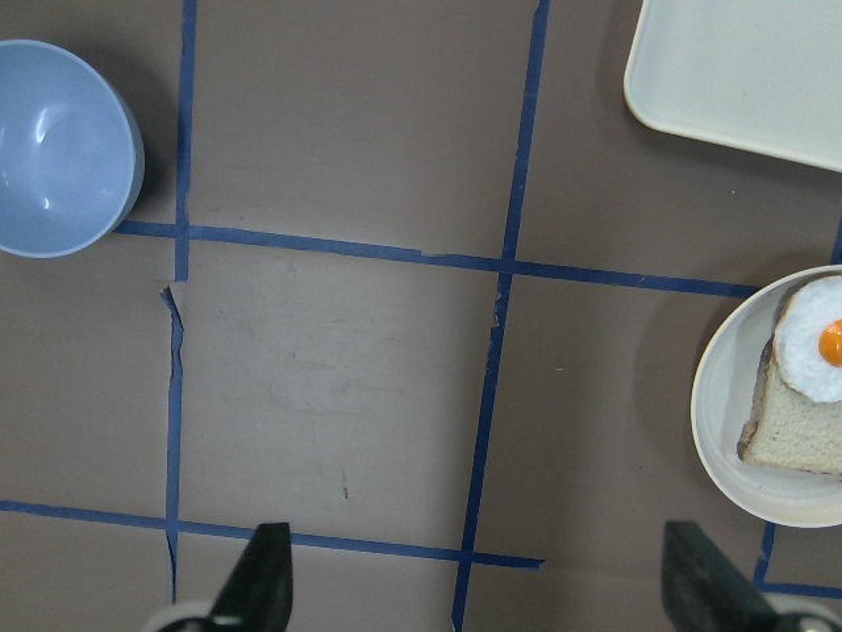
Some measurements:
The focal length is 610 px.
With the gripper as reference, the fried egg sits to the right.
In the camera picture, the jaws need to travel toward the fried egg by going up.
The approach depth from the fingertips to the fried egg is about 11 inches.
